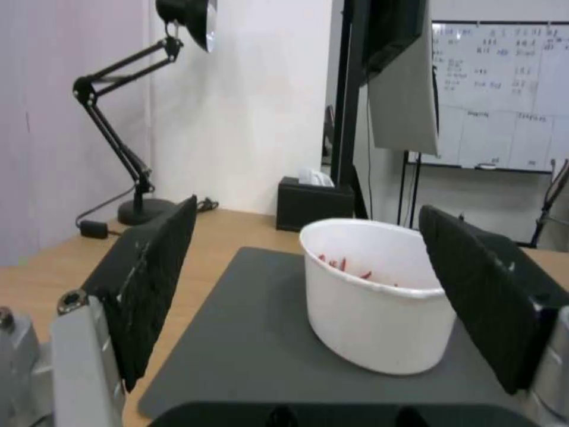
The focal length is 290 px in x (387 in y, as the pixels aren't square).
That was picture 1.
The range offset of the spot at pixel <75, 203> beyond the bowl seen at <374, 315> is 625 mm.
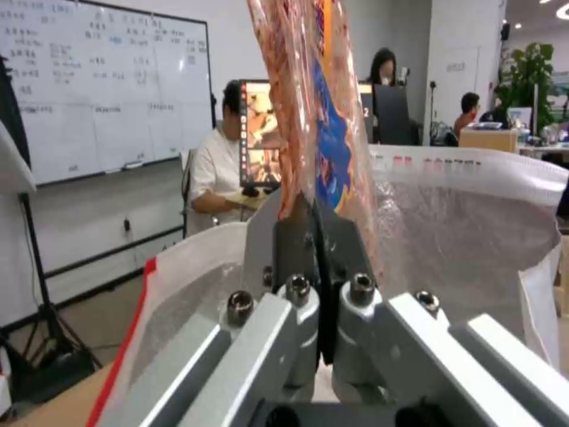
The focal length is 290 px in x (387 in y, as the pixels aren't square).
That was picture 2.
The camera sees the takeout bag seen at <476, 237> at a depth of 247 mm.
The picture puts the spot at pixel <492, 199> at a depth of 240 mm.
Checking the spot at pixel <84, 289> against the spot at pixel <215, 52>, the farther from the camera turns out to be the spot at pixel <215, 52>.
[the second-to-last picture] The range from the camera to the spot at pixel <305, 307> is 458 mm.
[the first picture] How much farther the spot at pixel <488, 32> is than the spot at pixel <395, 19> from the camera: 1741 mm.
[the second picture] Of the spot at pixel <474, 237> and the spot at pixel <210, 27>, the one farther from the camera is the spot at pixel <210, 27>.
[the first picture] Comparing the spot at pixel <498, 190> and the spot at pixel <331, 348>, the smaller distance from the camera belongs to the spot at pixel <331, 348>.
